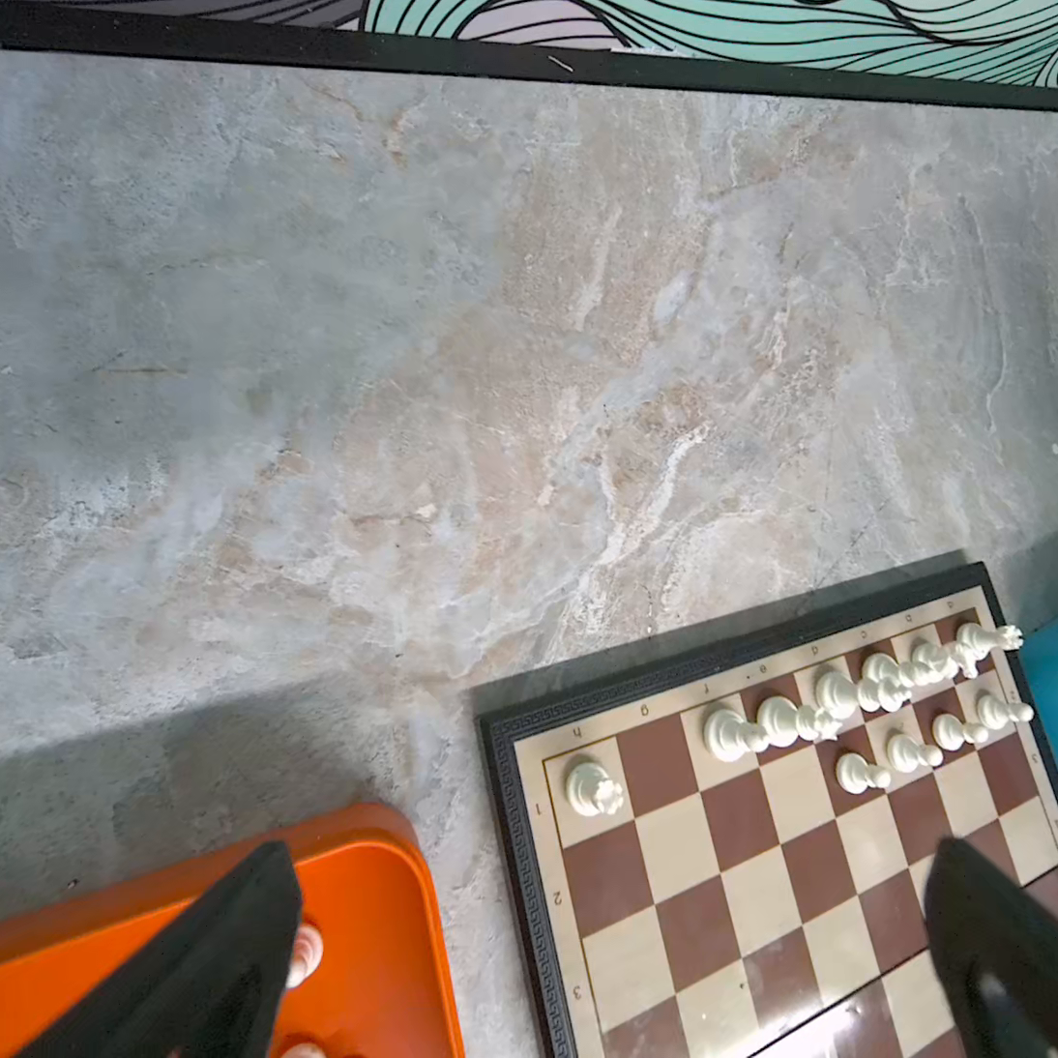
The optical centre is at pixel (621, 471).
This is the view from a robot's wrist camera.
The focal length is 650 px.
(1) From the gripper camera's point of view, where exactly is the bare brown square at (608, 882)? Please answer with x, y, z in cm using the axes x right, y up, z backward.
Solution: -0.1, -14.2, -25.5
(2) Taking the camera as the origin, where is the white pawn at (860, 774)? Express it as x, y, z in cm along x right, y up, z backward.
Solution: 11.1, -11.7, -29.2
